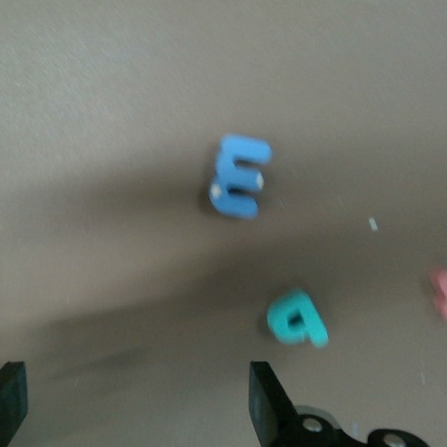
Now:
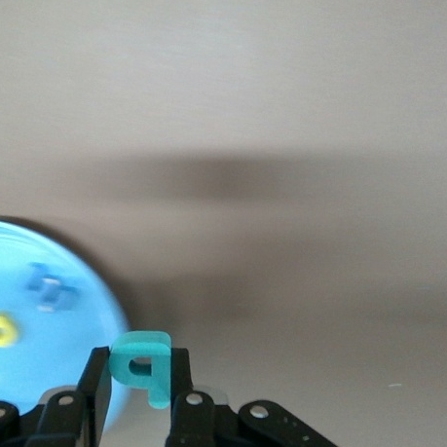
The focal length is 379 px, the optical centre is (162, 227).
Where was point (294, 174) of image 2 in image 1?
[60, 110]
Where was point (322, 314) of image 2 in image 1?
[176, 279]
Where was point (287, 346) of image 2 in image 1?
[152, 336]
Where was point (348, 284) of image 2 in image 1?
[190, 231]
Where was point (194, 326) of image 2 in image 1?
[24, 353]
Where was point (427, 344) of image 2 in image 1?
[316, 273]
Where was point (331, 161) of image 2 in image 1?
[98, 78]
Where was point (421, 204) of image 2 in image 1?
[231, 98]
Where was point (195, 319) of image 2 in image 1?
[21, 343]
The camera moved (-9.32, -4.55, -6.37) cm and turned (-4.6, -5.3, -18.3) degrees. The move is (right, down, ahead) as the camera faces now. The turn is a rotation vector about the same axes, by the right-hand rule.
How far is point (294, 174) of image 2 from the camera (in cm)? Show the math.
In image 1: (60, 110)
Lens distortion: small
Without the rotation = (60, 110) rotated by (4.6, 5.3, 18.3) degrees = (141, 57)
Parallax in x = 141 - 294 = -153 px
Pixels from centre = 141 - 162 = -21 px
Depth = (focal length * move right - pixels from centre * move ahead) / parallax = (379 * (-9.32) - (-21) * (-6.37)) / (-153) = (-3532.28 - 133.77) / (-153) = -3666.05 / (-153) = 24.0 cm
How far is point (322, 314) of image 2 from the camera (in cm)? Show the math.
In image 1: (176, 279)
Lens distortion: small
Without the rotation = (176, 279) rotated by (4.6, 5.3, 18.3) degrees = (198, 256)
Parallax in x = 198 - 322 = -124 px
Pixels from centre = 198 - 162 = 36 px
Depth = (focal length * move right - pixels from centre * move ahead) / parallax = (379 * (-9.32) - 36 * (-6.37)) / (-124) = (-3532.28 - (-229.32)) / (-124) = -3302.96 / (-124) = 26.6 cm
